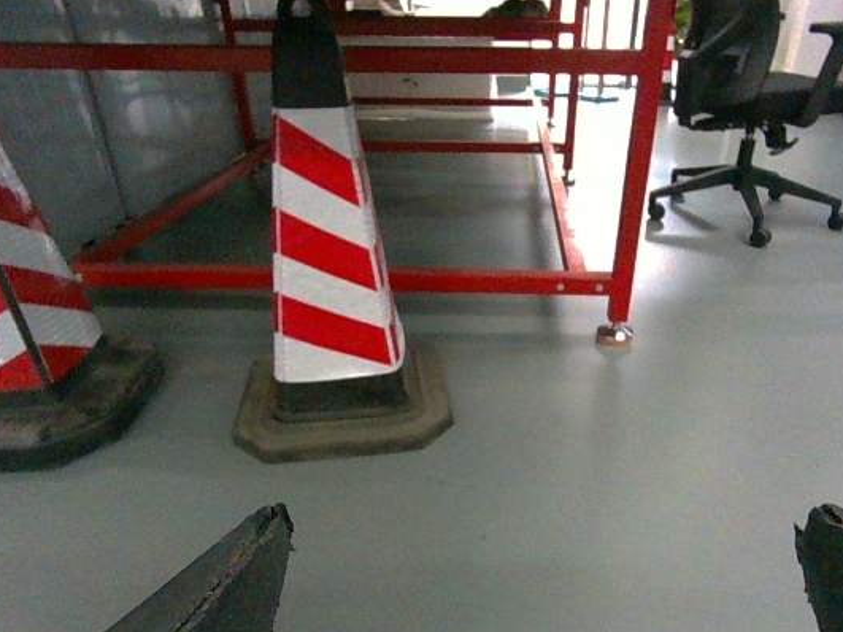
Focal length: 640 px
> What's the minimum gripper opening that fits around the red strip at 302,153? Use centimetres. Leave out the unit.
5.7
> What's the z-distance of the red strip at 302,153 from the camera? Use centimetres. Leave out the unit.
90.9
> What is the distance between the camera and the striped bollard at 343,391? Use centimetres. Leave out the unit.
106.1
